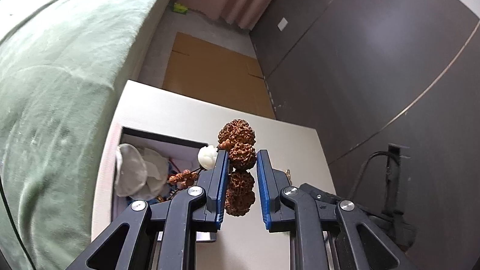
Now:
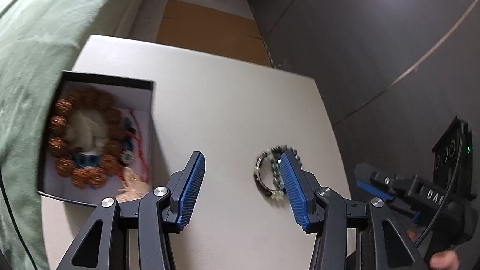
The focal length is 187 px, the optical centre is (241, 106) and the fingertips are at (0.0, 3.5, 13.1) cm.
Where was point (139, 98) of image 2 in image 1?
[179, 151]
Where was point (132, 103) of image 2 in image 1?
[171, 153]
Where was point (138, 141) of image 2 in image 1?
[183, 184]
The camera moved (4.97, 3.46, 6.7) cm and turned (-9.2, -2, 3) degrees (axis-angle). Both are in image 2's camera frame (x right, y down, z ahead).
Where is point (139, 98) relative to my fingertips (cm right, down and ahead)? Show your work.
Same point in image 1: (179, 151)
Lens distortion: too large to triangulate
Depth by eye: about 17.4 cm
Right of the camera: about -10.7 cm
Down from the camera: about -0.9 cm
From the fingertips = (right, down, depth) - fingertips = (-10.7, -0.9, 17.4) - (0.0, 3.5, 13.1) = (-10.7, -4.4, 4.3) cm
Between the fingers? no
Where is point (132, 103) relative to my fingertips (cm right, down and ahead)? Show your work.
Same point in image 1: (171, 153)
Lens distortion: too large to triangulate
Depth by eye: about 17.7 cm
Right of the camera: about -11.8 cm
Down from the camera: about -0.3 cm
From the fingertips = (right, down, depth) - fingertips = (-11.8, -0.3, 17.7) - (0.0, 3.5, 13.1) = (-11.8, -3.8, 4.6) cm
Between the fingers? no
